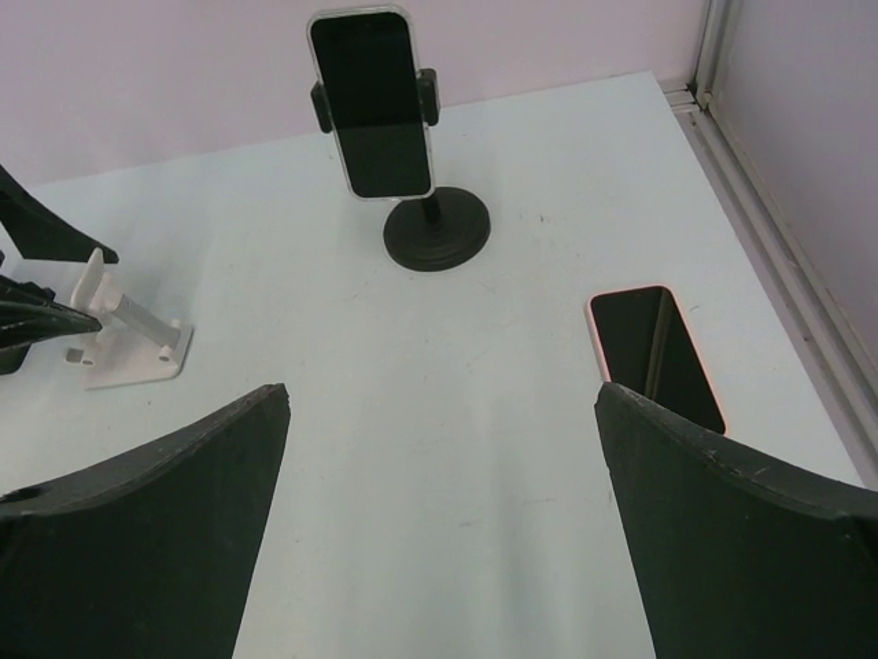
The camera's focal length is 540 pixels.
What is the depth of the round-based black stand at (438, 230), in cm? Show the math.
Real span ≈ 10.8 cm
Edge pixels: (387, 250), (487, 211)
Span in pixels = sqrt((487 - 387)^2 + (250 - 211)^2) = 107 px
Depth = focal length * real span / span in pixels = 540 * 10.8 / 107 = 54.5 cm
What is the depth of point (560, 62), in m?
0.645
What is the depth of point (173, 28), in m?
0.601
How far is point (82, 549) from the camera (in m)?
0.067
